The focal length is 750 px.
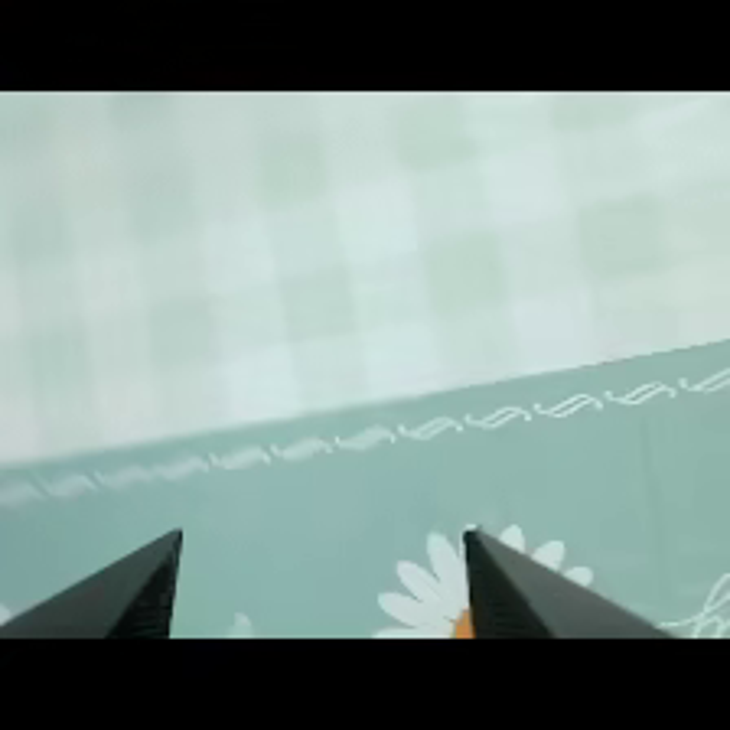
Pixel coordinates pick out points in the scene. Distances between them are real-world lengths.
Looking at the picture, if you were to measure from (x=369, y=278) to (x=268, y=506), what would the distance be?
14.3cm

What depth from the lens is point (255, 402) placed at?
0.44 m

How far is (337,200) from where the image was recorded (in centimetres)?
43.2

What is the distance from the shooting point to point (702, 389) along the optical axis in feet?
1.27

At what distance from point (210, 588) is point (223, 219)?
218 millimetres

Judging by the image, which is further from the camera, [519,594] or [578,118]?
[578,118]

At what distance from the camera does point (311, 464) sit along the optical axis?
1.403 ft

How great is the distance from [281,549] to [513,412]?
0.15 meters

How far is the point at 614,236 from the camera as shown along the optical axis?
397 mm

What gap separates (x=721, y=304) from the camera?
38.5 centimetres

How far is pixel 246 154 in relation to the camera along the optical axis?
0.44 metres

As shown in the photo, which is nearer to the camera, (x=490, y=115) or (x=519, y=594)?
(x=519, y=594)

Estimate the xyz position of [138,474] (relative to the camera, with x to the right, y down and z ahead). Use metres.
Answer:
(-0.107, 0.041, 0.449)

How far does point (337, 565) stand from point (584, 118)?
27.8 cm

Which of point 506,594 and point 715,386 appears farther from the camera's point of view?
point 715,386

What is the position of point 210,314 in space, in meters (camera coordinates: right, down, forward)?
(-0.064, -0.054, 0.445)

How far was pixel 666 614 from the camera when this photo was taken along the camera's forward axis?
0.39m

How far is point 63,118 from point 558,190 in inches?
11.89

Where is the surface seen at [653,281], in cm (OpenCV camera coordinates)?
(17.6, -6.5, 39.2)

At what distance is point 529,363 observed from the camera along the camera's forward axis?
0.41 m

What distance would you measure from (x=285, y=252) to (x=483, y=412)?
0.15 m
